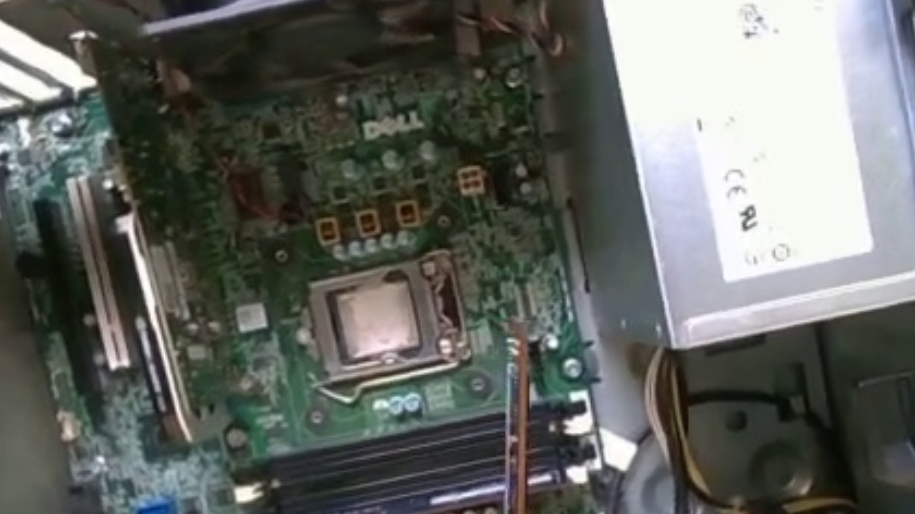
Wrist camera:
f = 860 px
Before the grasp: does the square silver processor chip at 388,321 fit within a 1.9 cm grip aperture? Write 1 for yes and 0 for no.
0
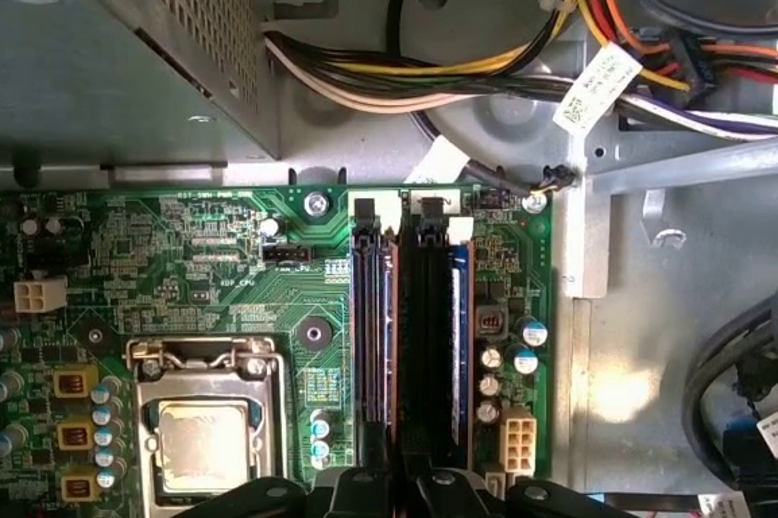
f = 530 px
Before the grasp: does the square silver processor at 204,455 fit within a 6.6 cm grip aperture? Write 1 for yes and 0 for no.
1
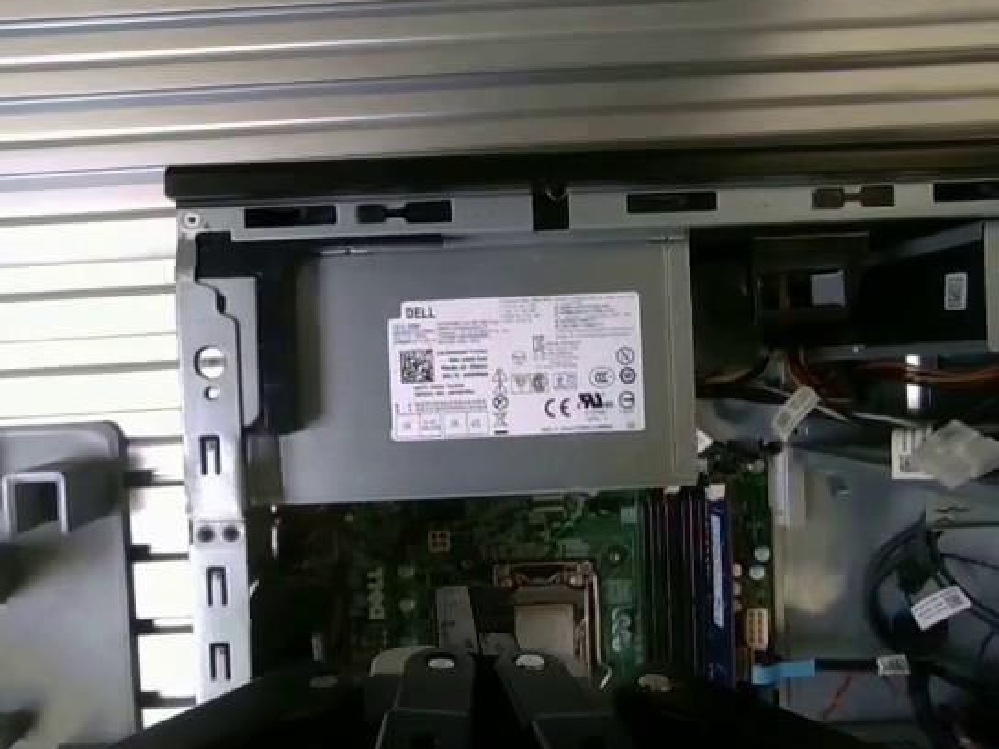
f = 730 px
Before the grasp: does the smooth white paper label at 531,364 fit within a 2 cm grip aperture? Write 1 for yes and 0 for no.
0
